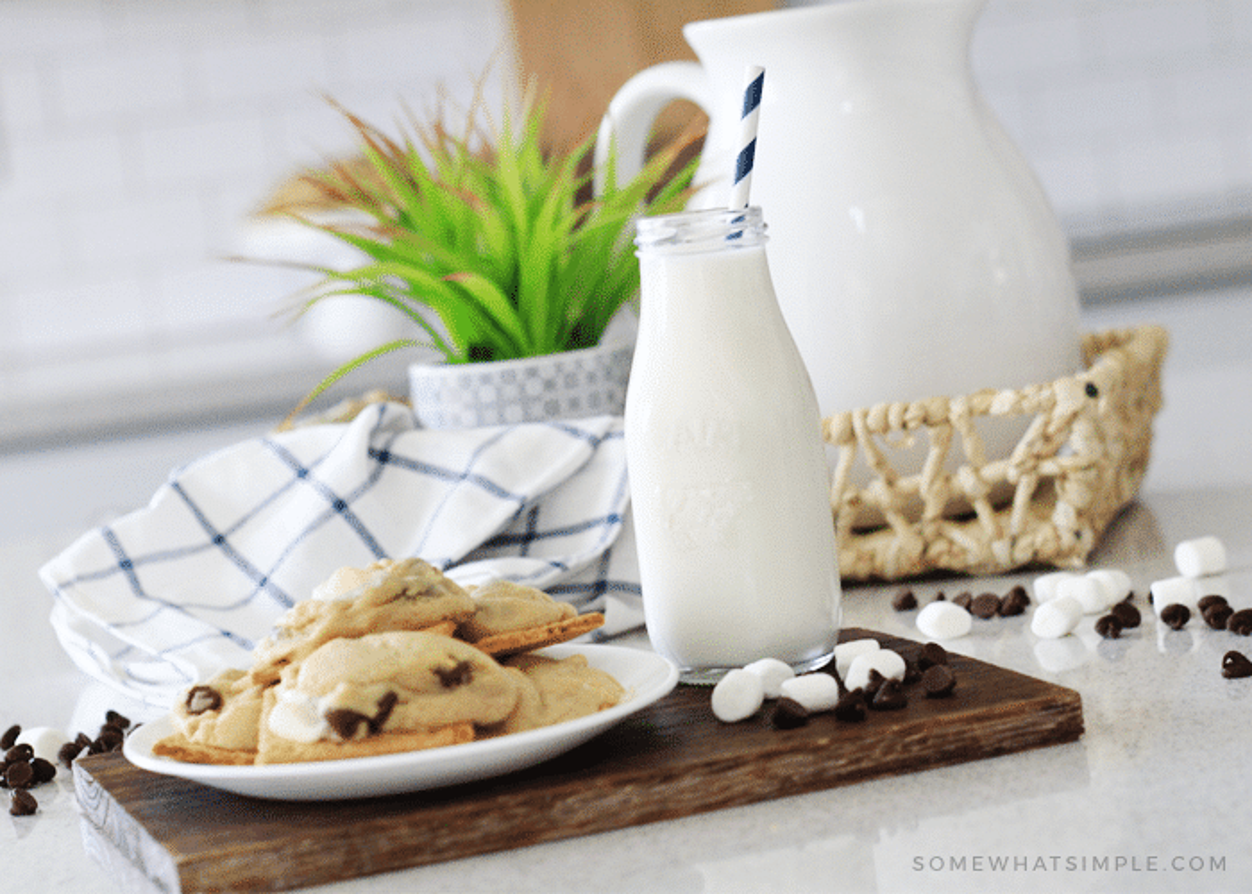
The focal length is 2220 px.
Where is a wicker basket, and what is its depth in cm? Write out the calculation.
Location: (998, 490)
Edges: (837, 530), (1159, 404)
Span in the image = √((1159 − 837)² + (530 − 404)²) = 346 px
Real span ≈ 13.8 cm
Depth = focal length × real span ÷ span in the image = 2220 × 13.8 ÷ 346 = 88.5 cm
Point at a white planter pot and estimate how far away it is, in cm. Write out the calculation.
Location: (523, 388)
Edges: (412, 399), (628, 376)
Span in the image = √((628 − 412)² + (399 − 376)²) = 217 px
Real span ≈ 9.7 cm
Depth = focal length × real span ÷ span in the image = 2220 × 9.7 ÷ 217 = 99.2 cm
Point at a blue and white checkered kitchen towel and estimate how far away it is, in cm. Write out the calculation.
Location: (329, 522)
Edges: (56, 598), (625, 474)
Span in the image = √((625 − 56)² + (598 − 474)²) = 582 px
Real span ≈ 24.2 cm
Depth = focal length × real span ÷ span in the image = 2220 × 24.2 ÷ 582 = 92.3 cm
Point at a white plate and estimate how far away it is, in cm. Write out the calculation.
Location: (435, 759)
Edges: (135, 764), (671, 689)
Span in the image = √((671 − 135)² + (764 − 689)²) = 541 px
Real span ≈ 15.5 cm
Depth = focal length × real span ÷ span in the image = 2220 × 15.5 ÷ 541 = 63.6 cm
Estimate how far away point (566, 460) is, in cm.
92.4
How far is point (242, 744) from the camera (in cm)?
65.4
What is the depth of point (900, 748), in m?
0.66
